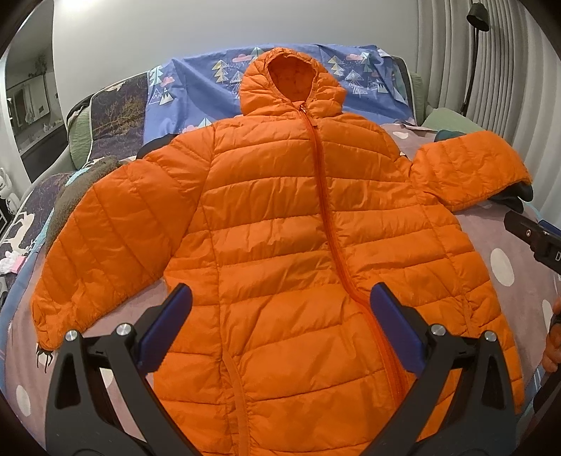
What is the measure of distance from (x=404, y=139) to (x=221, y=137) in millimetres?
692

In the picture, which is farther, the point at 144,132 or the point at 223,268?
the point at 144,132

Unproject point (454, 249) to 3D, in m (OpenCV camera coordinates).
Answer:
(0.226, 0.029, 0.214)

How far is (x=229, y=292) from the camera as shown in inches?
7.87

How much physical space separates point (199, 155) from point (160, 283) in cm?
18.4

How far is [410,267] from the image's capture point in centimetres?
20.8

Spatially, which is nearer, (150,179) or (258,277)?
(258,277)

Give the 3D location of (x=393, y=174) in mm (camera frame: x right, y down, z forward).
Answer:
(191, -90, 324)

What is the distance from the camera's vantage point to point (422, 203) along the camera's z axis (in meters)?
0.288

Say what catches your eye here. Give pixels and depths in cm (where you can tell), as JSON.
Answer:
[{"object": "hood", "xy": [291, 83], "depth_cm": 41.8}, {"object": "floor lamp", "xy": [474, 58]}]

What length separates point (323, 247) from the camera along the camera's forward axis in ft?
0.830

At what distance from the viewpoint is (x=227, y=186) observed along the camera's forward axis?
27.2cm

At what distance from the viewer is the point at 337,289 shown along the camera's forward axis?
0.200m

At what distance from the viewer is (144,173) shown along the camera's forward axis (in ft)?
0.788

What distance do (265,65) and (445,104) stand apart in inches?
52.55

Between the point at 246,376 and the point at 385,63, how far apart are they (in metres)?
1.414

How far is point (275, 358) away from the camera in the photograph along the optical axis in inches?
5.89

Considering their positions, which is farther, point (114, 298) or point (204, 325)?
point (114, 298)
